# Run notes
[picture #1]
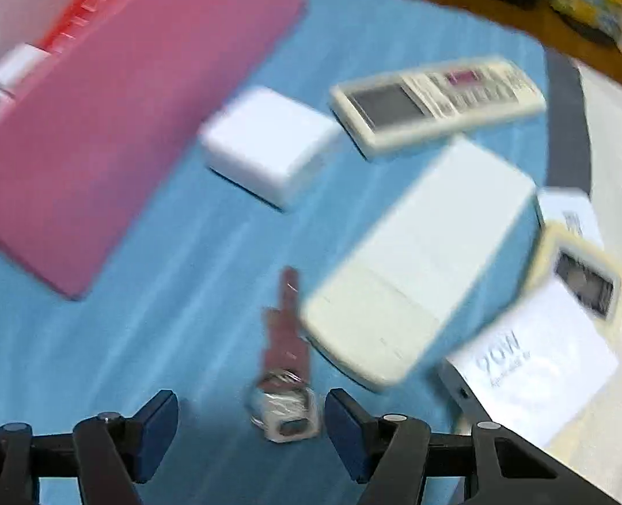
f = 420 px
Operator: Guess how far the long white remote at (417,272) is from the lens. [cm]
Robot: 19.1
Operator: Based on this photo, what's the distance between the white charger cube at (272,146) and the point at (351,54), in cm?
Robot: 13.8
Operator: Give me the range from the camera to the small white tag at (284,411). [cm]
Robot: 16.7
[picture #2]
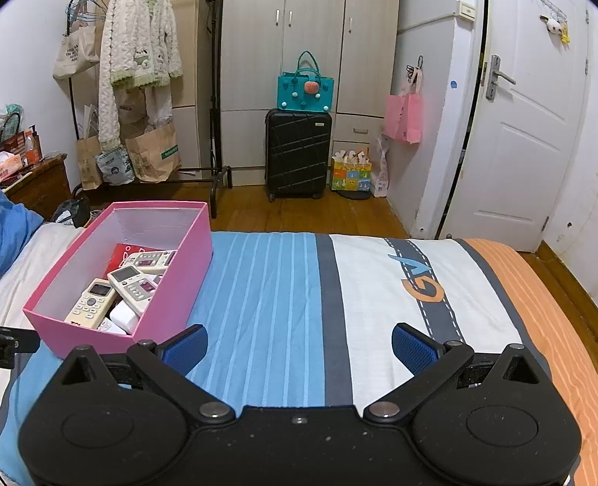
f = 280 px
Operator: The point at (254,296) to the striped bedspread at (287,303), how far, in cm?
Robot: 5.6
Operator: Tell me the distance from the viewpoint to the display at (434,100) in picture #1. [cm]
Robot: 25.0
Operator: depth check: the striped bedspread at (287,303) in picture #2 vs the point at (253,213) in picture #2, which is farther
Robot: point at (253,213) in picture #2
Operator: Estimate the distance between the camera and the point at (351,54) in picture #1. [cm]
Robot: 30.0
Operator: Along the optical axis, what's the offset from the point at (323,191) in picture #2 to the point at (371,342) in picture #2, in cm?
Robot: -139.8
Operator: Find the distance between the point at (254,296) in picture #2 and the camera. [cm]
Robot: 45.1
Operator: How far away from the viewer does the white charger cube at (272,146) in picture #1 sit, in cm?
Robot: 21.5
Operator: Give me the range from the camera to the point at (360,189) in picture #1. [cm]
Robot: 23.6
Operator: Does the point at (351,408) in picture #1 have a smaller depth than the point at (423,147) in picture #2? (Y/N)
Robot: Y
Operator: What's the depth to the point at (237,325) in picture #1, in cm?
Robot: 19.9
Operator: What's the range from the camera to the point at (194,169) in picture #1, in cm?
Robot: 24.4
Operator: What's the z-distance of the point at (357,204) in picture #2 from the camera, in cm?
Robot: 179.1
